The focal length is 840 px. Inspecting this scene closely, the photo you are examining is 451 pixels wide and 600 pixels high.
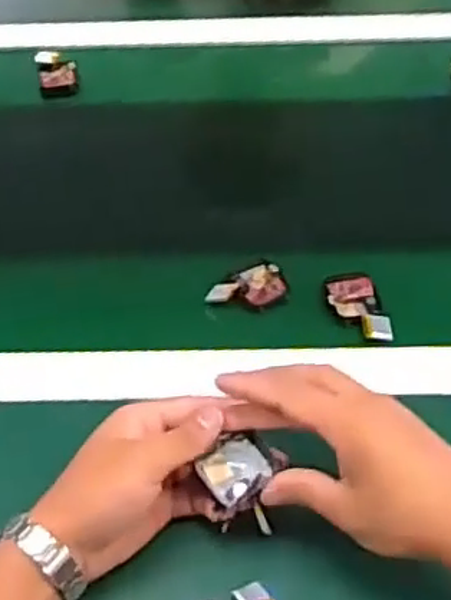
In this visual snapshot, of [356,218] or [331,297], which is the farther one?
[356,218]

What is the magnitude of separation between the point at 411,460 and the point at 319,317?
20.2 centimetres

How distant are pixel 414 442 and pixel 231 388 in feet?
0.323

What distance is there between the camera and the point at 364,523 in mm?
436

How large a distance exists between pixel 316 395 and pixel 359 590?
0.396 feet

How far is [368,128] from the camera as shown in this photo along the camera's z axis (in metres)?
0.834

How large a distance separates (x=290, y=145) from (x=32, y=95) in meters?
0.257

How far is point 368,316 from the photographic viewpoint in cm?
61.0

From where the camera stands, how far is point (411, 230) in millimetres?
845

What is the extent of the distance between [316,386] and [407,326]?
23.2 centimetres

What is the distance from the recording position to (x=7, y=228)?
0.826 meters

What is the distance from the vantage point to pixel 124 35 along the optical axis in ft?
3.196

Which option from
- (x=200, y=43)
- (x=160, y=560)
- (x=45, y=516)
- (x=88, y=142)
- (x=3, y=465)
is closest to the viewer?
(x=45, y=516)

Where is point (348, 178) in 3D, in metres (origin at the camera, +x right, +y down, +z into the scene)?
(0.121, -0.120, 0.852)

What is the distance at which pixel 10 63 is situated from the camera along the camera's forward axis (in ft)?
2.569

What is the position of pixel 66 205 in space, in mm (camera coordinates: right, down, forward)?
(-159, -94, 836)

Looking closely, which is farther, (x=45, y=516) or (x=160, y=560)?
(x=160, y=560)

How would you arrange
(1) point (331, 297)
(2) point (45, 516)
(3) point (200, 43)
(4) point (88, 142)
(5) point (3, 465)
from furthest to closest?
(3) point (200, 43), (4) point (88, 142), (1) point (331, 297), (5) point (3, 465), (2) point (45, 516)

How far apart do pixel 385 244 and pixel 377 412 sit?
0.431 meters

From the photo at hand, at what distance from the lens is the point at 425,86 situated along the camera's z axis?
81.0 cm

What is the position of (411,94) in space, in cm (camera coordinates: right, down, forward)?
(17.4, -19.4, 81.3)

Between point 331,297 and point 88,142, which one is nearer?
point 331,297

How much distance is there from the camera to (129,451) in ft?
1.509
